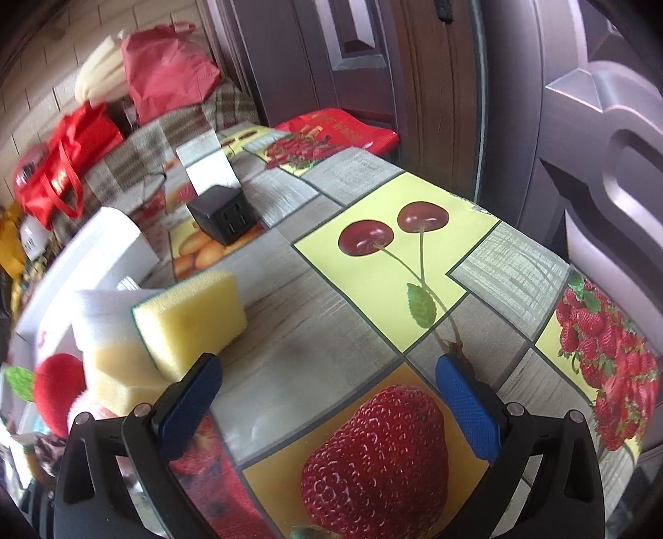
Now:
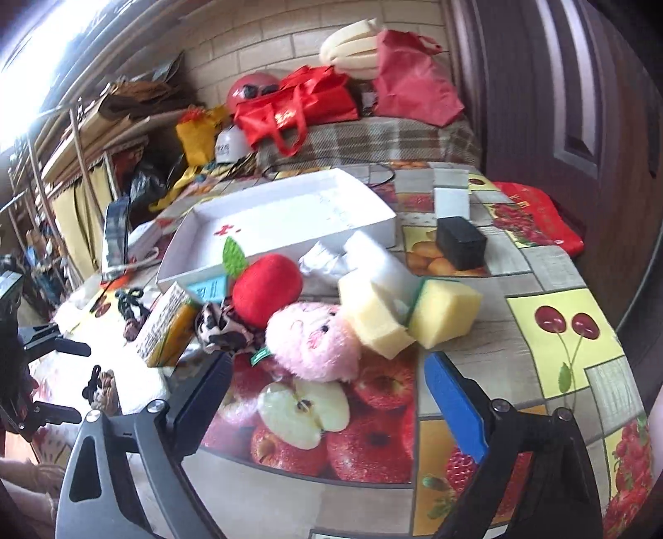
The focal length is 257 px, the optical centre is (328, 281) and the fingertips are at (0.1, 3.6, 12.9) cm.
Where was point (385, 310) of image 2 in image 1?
[108, 376]
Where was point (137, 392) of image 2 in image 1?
out of view
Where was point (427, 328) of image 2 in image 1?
[165, 362]
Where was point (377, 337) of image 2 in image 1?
[122, 406]
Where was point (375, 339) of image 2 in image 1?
[122, 409]
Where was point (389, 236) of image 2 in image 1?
[148, 255]
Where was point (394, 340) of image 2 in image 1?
[134, 402]
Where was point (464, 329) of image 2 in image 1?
[236, 326]
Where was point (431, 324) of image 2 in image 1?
[164, 355]
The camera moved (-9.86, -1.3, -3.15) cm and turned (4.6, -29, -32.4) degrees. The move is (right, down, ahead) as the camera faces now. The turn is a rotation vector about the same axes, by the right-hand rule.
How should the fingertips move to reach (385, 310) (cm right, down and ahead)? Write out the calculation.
Match in image 1: (108, 376)
Lens distortion: too large to triangulate
Depth ~ 15.3 cm
Right of the camera = (x - centre x) * depth / focal length = (385 - 328) * 15.3 / 257 = 3.4 cm
Down from the camera = (y - centre y) * depth / focal length = (310 - 281) * 15.3 / 257 = 1.7 cm
From the fingertips = (right, down, depth) - fingertips = (3.4, 1.7, 15.3) - (0.1, 3.6, 12.9) = (3.3, -1.9, 2.4) cm
Would the fingertips close on that exact spot? no
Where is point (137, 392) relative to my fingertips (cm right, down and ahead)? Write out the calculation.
Match in image 1: out of view, so can't triangulate
Depth ~ 16.8 cm
Right of the camera ~ -17.4 cm
Down from the camera ~ 10.1 cm
From the fingertips = (right, down, depth) - fingertips = (-17.4, 10.1, 16.8) - (0.1, 3.6, 12.9) = (-17.5, 6.5, 3.9) cm
Would the fingertips close on that exact spot? no
